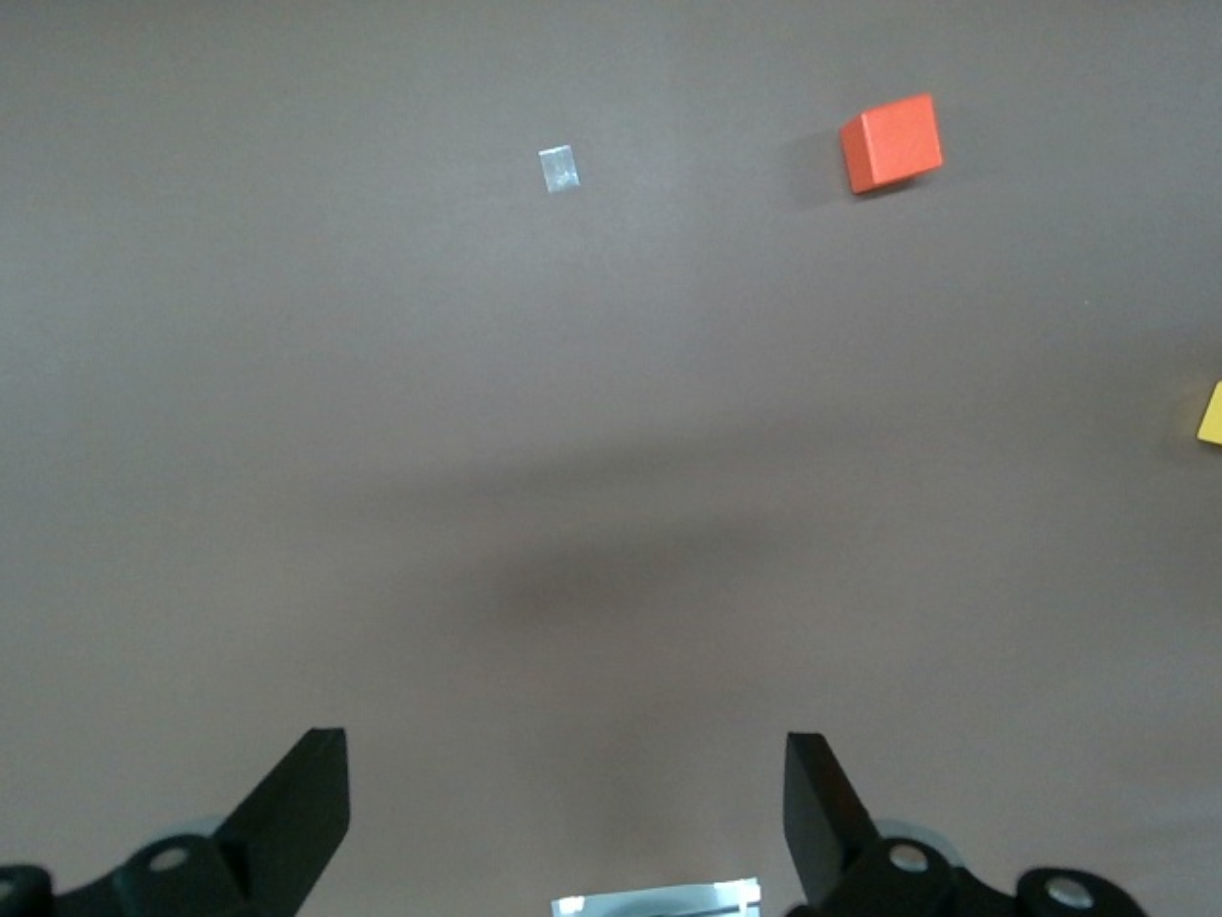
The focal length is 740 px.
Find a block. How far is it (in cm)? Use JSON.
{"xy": [892, 144], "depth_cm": 51.1}
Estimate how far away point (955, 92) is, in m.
0.547
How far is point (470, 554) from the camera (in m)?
0.614
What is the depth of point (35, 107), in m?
0.531
